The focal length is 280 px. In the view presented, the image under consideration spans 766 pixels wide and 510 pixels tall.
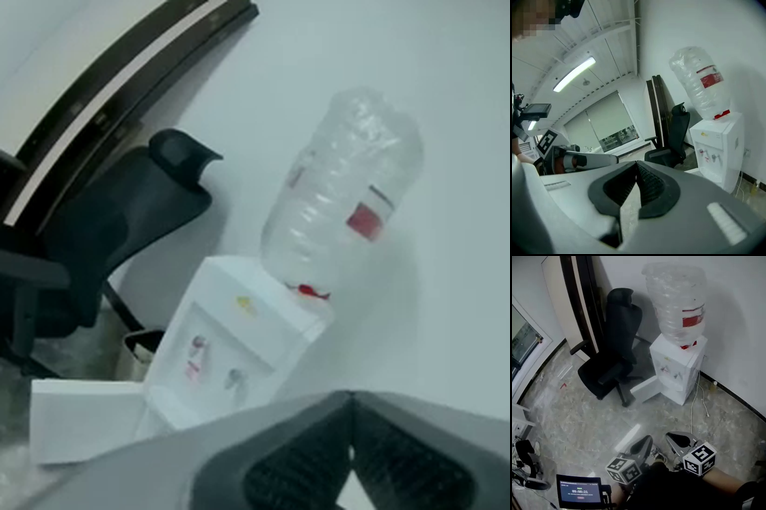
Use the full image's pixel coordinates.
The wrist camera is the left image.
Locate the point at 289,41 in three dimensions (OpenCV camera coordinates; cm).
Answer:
(9.9, -92.9, 105.0)

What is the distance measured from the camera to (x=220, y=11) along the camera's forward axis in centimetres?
101.9

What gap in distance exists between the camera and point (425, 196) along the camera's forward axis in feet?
2.57

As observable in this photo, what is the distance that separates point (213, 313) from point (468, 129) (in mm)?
976

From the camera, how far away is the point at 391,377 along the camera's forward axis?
810 millimetres

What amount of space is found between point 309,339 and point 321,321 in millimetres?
93

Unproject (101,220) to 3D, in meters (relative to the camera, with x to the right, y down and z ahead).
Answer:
(-0.511, -0.111, 0.923)

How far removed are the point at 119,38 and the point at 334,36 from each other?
2.790 feet

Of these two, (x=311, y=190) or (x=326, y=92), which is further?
(x=326, y=92)

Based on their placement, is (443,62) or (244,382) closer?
(244,382)

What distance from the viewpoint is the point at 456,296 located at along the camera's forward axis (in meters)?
0.72

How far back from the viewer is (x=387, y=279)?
831mm

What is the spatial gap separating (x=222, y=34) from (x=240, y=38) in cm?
10.0

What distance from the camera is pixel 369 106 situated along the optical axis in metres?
0.50

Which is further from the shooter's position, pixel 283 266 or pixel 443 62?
pixel 443 62

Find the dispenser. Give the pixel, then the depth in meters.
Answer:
(224, 343), 0.607 meters

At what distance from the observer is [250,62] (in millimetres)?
1132

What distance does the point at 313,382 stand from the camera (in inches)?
36.95
